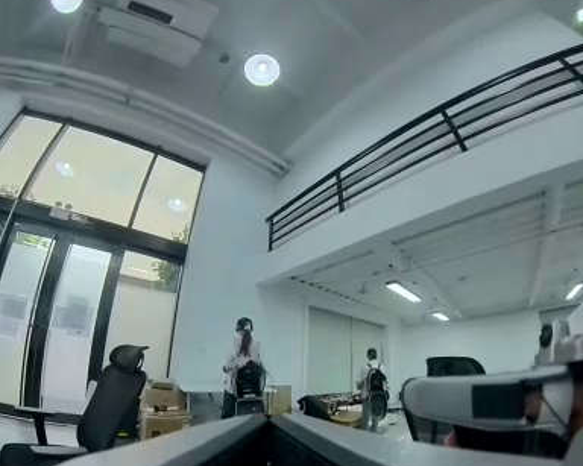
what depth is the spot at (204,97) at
3.83 m

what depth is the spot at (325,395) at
3.44 m

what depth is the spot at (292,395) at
2.96 m

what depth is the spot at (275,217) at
3.94 m

